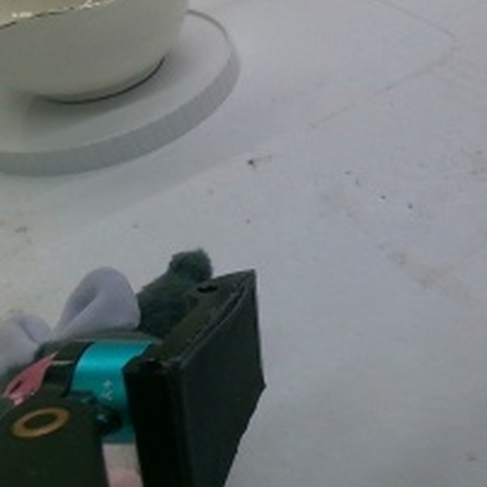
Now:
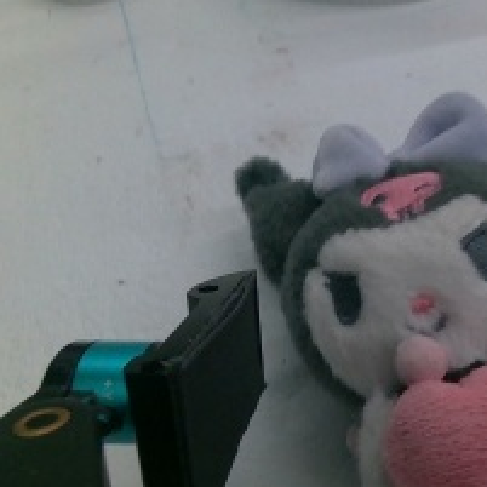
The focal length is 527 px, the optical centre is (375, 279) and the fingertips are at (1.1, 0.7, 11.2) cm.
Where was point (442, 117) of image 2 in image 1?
[87, 293]
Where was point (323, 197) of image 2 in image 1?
out of view
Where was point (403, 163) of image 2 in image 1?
[50, 344]
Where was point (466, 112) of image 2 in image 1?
[102, 286]
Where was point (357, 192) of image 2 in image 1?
[5, 382]
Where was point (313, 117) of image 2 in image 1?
[48, 287]
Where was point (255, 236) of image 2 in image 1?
out of view
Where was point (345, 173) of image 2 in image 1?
out of view
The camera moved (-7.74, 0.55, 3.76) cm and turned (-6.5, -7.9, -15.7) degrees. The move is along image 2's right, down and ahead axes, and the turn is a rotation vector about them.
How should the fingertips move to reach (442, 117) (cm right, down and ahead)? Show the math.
Match in image 1: (87, 293)
Lens distortion: small
With the camera's turn undone = (87, 293) rotated by (6.5, 7.9, 15.7) degrees = (186, 170)
Disparity in x = 186 - 442 = -256 px
Pixels from centre = 186 - 375 = -189 px
Depth = (focal length × move right - pixels from centre × move ahead) / disparity = (527 × (-7.74) - (-189) × 3.76) / (-256) = (-4078.98 - (-710.64)) / (-256) = -3368.34 / (-256) = 13.2 cm
Right of the camera = (x - centre x) × depth / focal length = (442 - 375) × 13.2 / 527 = 1.7 cm
Down from the camera = (y - centre y) × depth / focal length = (117 - 279) × 13.2 / 527 = -4.1 cm
From the fingertips = (right, down, depth) - fingertips = (1.7, -4.1, 13.2) - (1.1, 0.7, 11.2) = (0.6, -4.8, 2.0) cm
Between the fingers? no
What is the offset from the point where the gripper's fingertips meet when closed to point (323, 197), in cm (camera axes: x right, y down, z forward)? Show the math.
Match in image 1: out of view, so can't triangulate
Estimated depth ≈ 12.8 cm
Right of the camera = (x - centre x) × depth / focal length = (323 - 375) × 12.8 / 527 = -1.3 cm
Down from the camera = (y - centre y) × depth / focal length = (197 - 279) × 12.8 / 527 = -2.0 cm
From the fingertips = (right, down, depth) - fingertips = (-1.3, -2.0, 12.8) - (1.1, 0.7, 11.2) = (-2.4, -2.7, 1.6) cm
Between the fingers? no
